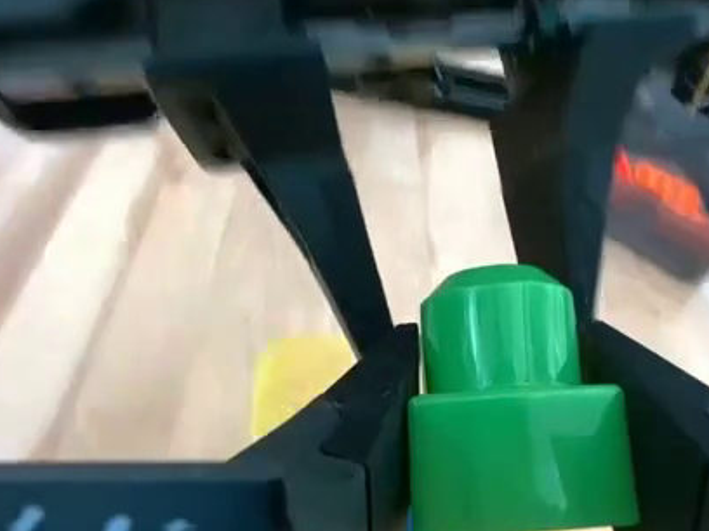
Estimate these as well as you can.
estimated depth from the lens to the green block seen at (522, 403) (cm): 7.6
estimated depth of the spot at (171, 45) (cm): 9.7
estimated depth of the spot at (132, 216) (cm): 36.8
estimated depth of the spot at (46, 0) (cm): 9.0
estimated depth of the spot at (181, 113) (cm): 10.8
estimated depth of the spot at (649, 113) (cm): 50.8
